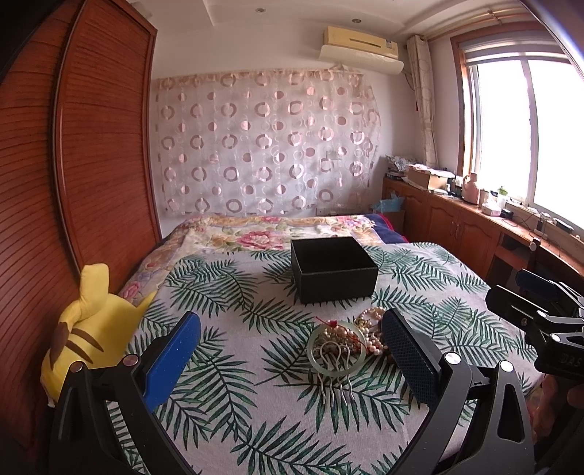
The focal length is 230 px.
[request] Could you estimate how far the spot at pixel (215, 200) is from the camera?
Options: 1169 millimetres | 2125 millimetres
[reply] 2125 millimetres
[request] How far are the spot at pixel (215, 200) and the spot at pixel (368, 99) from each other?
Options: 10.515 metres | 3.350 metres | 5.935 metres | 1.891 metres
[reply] 1.891 metres
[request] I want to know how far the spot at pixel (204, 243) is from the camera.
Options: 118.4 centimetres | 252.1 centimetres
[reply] 118.4 centimetres
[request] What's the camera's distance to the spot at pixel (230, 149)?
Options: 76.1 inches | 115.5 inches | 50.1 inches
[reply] 76.1 inches
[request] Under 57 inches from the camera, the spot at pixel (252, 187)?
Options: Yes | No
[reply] No
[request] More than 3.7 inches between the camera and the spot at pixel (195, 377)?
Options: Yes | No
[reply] Yes
